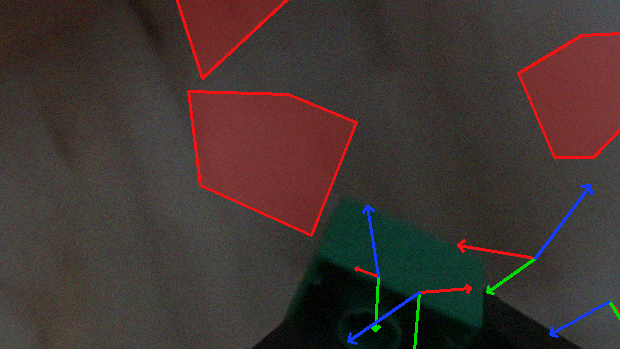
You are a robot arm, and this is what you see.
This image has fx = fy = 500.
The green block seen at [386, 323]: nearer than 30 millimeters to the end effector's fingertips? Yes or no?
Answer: Yes.
